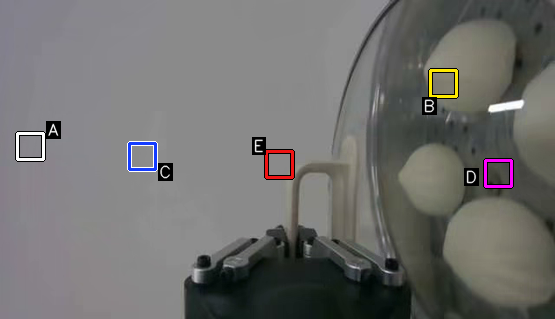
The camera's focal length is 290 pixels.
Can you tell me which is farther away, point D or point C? point C
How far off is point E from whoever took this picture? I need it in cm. roughly 54.5 centimetres
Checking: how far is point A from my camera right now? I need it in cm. roughly 57.0 centimetres
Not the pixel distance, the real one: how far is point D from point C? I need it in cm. roughly 55.8 centimetres
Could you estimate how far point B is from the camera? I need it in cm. roughly 23.2 centimetres
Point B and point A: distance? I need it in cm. roughly 72.2 centimetres
